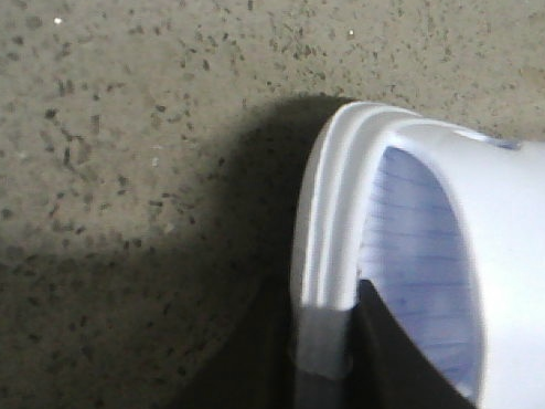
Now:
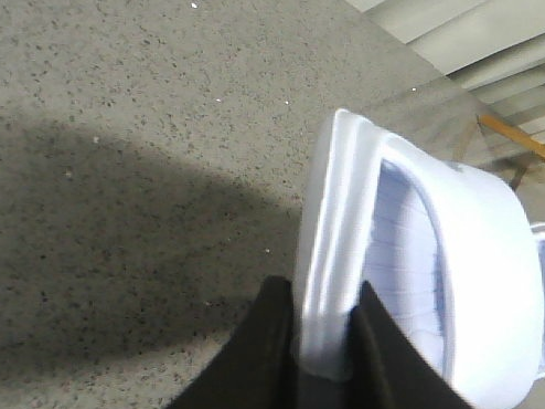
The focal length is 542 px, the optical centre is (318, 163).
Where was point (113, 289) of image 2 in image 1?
hidden
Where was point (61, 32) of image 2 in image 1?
out of view
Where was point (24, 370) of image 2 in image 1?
hidden
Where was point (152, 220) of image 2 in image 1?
hidden
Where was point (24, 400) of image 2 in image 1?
out of view
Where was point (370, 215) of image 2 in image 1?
moved
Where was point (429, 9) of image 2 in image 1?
out of view
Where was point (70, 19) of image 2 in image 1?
out of view
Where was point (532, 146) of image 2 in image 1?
out of view
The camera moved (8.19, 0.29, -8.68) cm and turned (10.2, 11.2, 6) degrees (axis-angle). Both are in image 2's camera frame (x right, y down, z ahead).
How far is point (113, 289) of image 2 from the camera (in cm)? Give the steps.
Same point in image 1: hidden, so can't triangulate
Depth by eye ≈ 25.2 cm
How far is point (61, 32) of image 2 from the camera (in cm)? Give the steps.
Same point in image 1: out of view, so can't triangulate
Depth by eye ≈ 27.3 cm
